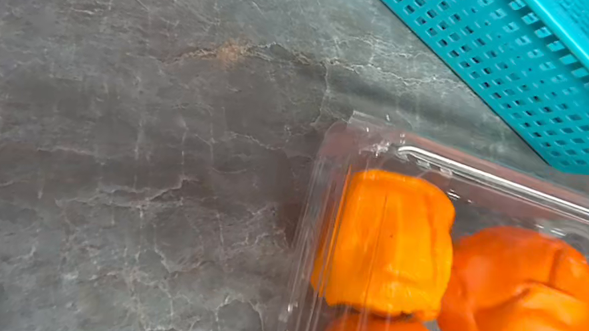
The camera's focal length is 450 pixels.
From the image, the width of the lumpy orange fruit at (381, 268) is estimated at 57 millimeters.
